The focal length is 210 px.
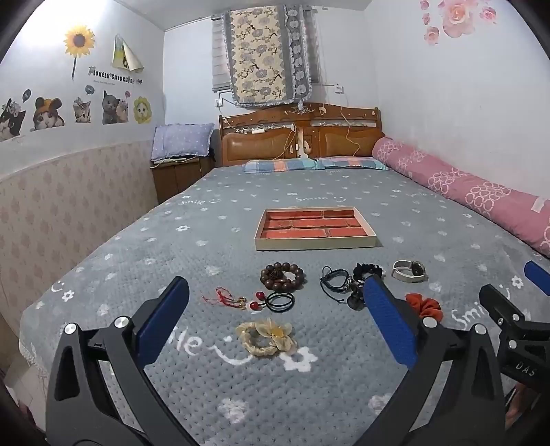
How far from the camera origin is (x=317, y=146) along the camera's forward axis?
2.091m

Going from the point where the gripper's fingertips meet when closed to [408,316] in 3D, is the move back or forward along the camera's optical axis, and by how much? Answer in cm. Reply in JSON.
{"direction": "back", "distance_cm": 6.3}

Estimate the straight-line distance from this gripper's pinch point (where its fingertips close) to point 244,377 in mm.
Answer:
208

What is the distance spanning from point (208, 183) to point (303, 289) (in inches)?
48.89

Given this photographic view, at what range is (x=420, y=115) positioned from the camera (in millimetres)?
1300

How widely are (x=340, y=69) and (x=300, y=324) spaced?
254.2 centimetres

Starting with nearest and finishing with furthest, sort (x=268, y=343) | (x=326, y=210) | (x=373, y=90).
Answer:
(x=268, y=343)
(x=326, y=210)
(x=373, y=90)

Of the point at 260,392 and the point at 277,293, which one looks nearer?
the point at 260,392

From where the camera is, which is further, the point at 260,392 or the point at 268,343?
the point at 268,343

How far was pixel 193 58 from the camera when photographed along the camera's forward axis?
6.181ft

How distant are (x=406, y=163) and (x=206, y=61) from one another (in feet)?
7.810

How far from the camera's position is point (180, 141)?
76.11 inches

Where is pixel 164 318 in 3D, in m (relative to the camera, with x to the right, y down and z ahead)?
(-0.049, 0.044, 0.078)

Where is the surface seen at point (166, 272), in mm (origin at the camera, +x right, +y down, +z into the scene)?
(-270, 134, 467)

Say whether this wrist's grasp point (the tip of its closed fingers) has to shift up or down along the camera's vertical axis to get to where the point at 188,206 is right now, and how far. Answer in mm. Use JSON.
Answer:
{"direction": "up", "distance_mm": 95}

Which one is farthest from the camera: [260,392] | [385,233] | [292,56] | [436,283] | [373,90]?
[373,90]

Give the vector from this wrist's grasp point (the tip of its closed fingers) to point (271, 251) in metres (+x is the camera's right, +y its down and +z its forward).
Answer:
(-0.010, 0.054, 0.435)

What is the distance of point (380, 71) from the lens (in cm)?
174.9

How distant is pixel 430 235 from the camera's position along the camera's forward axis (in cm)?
55.5

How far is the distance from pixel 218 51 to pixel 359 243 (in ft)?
8.289

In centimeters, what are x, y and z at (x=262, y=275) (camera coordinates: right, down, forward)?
(-2.6, 12.2, 44.8)

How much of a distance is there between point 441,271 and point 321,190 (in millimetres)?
801

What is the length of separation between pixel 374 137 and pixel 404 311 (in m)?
2.356

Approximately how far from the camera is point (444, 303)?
29.5 cm

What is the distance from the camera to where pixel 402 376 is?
19.1cm

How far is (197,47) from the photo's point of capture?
1822 mm

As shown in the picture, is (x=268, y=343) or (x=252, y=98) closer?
(x=268, y=343)
